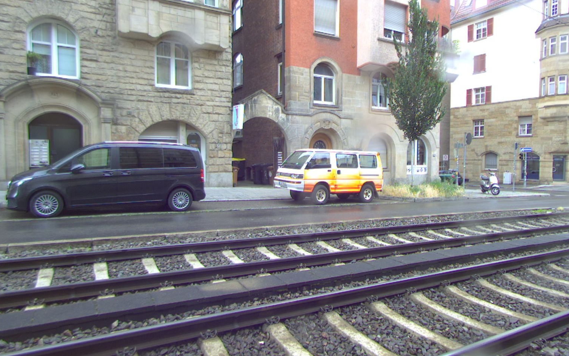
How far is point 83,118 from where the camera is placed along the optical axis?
13753mm

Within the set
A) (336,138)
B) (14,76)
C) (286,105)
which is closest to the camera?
(14,76)

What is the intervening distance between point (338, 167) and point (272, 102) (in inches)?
215

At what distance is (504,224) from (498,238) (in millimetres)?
3416

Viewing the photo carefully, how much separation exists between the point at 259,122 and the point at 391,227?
13320 millimetres

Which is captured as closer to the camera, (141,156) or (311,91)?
(141,156)

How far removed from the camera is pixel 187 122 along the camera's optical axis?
15.9 m

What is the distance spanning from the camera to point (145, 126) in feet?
49.7

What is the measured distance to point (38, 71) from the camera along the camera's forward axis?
43.4 ft

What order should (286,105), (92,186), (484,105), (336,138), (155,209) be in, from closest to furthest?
(92,186), (155,209), (286,105), (336,138), (484,105)

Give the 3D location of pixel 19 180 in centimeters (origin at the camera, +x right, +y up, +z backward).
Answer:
(-631, -6, -908)

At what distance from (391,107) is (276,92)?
5883 mm

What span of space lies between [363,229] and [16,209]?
347 inches

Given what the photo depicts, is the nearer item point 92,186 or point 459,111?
point 92,186

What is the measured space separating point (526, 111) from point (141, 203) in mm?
35134

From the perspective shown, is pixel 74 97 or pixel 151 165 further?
pixel 74 97

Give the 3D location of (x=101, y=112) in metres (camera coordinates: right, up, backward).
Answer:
(-6.67, 2.29, -13.73)

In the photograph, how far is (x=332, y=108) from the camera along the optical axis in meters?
19.0

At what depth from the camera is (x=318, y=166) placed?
1314 centimetres

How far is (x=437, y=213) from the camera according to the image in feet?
34.3

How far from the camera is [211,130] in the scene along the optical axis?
16.0 m

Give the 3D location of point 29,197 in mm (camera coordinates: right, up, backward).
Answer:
(-6170, -437, -9221)

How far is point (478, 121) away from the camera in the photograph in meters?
37.7
